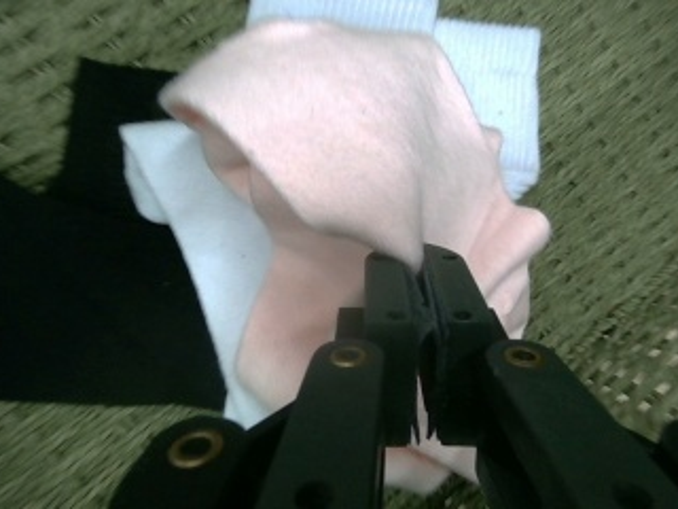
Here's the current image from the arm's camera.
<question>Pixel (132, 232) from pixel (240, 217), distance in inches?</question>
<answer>around 1.4 in</answer>
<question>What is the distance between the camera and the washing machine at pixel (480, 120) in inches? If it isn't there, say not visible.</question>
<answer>not visible</answer>
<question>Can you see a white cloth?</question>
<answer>yes</answer>
